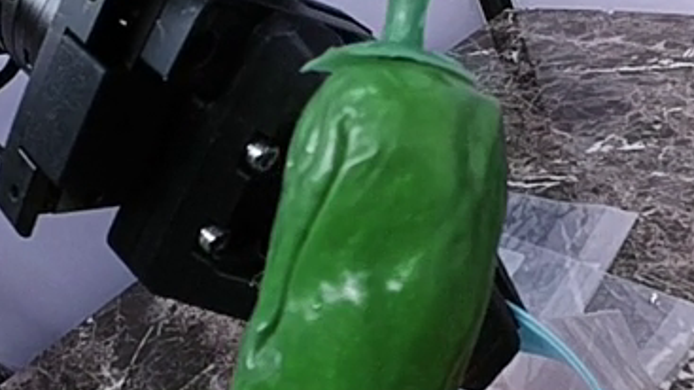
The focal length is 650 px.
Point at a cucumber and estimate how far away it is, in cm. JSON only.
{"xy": [373, 301], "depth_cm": 6.2}
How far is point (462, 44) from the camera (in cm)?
71.1
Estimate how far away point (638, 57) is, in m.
0.518
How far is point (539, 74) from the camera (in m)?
0.572
